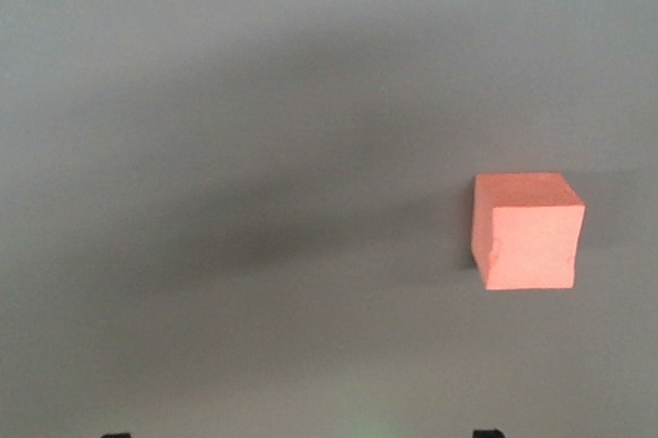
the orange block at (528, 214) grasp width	7.1 cm.
